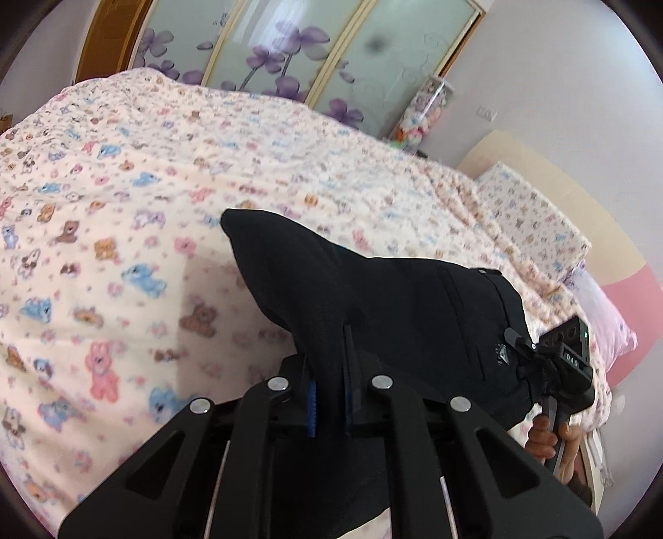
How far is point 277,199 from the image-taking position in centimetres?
40.0

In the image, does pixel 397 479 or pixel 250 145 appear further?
pixel 250 145

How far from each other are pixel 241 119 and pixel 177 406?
0.757 m

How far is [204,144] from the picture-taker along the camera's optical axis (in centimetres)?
42.8

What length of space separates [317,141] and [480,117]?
1.392m

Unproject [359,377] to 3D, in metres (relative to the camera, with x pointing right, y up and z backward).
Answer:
(0.010, -0.037, -0.084)

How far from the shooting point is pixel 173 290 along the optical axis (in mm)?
218

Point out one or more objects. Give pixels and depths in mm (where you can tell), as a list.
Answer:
- bed (124, 165): 279 mm
- black pants (397, 298)

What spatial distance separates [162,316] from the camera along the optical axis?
0.195m

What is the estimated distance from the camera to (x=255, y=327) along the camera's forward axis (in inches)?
9.28

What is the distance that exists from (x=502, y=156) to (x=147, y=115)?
1617 mm

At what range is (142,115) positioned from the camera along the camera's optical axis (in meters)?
0.386

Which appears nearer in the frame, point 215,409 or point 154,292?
point 215,409

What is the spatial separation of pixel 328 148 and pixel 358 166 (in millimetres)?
117

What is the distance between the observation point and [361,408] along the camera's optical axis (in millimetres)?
70

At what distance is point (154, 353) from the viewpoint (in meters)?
0.165

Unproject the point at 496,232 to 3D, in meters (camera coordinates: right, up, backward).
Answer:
(0.675, 0.163, -0.874)

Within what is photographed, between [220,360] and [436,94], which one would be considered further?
[436,94]
